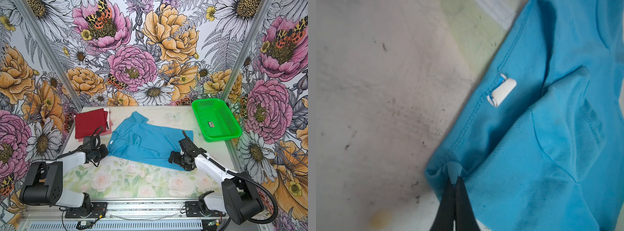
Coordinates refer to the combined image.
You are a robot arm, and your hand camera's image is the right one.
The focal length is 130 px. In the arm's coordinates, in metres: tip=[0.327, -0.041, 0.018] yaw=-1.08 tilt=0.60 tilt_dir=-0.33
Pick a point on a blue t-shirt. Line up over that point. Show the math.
Blue t-shirt: at (555, 140)
Going straight down, the gripper lands at: (449, 181)
Error right in the image ≈ 0.106 m
Error up in the image ≈ 0.022 m
Image right, in the arm's axes = (cos(yaw), sin(yaw)) = (cos(-1.08), sin(-1.08)) = (0.471, -0.882)
Image up, in the arm's axes = (-sin(yaw), cos(yaw)) = (0.882, 0.471)
Move = error right · image right + error up · image up = 0.106 · (0.471, -0.882) + 0.022 · (0.882, 0.471) = (0.069, -0.083) m
New position = tip + move = (0.327, -0.041) + (0.069, -0.083) = (0.396, -0.124) m
Distance to move = √(0.069² + (-0.083)²) = 0.108 m
Lined up to begin with (within 0.02 m)? 0.108 ≥ 0.02, so no
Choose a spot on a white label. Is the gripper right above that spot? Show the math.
White label: at (502, 93)
Going straight down, the gripper lands at: (449, 181)
Error right in the image ≈ 0.042 m
Error up in the image ≈ 0.064 m
Image right, in the arm's axes = (cos(yaw), sin(yaw)) = (cos(-1.08), sin(-1.08)) = (0.471, -0.882)
Image up, in the arm's axes = (-sin(yaw), cos(yaw)) = (0.882, 0.471)
Move = error right · image right + error up · image up = 0.042 · (0.471, -0.882) + 0.064 · (0.882, 0.471) = (0.076, -0.007) m
New position = tip + move = (0.327, -0.041) + (0.076, -0.007) = (0.403, -0.048) m
Distance to move = √(0.076² + (-0.007)²) = 0.076 m
Lined up (within 0.02 m)? 0.076 ≥ 0.02, so no
